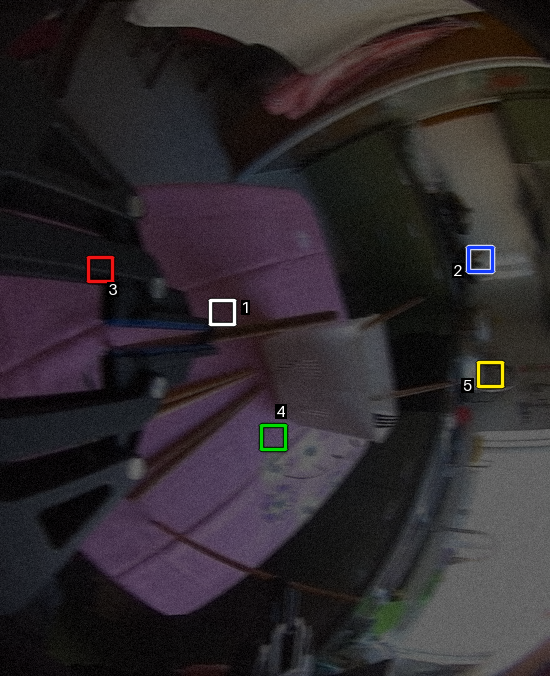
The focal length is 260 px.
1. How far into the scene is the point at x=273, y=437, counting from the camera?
0.363m
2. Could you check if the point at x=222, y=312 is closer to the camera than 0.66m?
Yes
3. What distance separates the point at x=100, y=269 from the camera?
0.055m
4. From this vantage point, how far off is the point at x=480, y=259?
1.526m
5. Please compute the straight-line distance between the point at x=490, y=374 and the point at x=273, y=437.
1.658m
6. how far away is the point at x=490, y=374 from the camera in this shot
1.235m
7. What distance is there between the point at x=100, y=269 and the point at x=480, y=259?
2.337m
